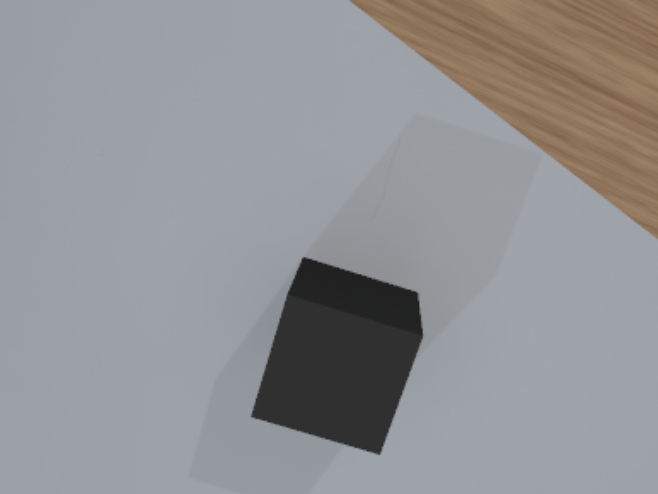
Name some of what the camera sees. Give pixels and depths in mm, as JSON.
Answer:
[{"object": "cube", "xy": [340, 356], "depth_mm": 188}]

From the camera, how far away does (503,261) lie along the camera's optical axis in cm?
21.5

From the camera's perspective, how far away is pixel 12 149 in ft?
0.715

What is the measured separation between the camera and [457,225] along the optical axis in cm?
21.3

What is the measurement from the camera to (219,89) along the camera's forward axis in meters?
0.209

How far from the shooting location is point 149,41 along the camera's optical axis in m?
0.207

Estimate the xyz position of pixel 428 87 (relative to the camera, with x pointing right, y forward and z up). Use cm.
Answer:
(2.8, 20.4, 4.4)

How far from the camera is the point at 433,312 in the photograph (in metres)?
0.220

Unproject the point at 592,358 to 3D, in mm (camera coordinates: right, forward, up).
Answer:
(81, 220, -34)

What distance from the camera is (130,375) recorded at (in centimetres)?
23.3

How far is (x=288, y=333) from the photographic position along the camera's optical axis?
0.187 m
